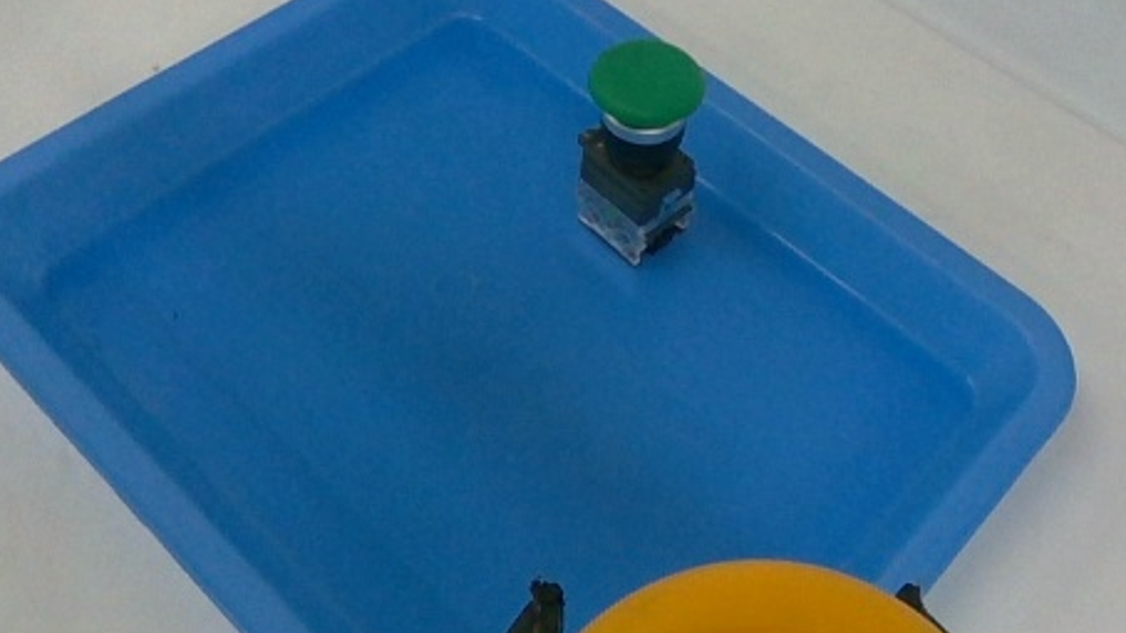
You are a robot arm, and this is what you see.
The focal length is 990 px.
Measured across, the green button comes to 3.7 centimeters.
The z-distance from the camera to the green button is 32.0 centimeters.
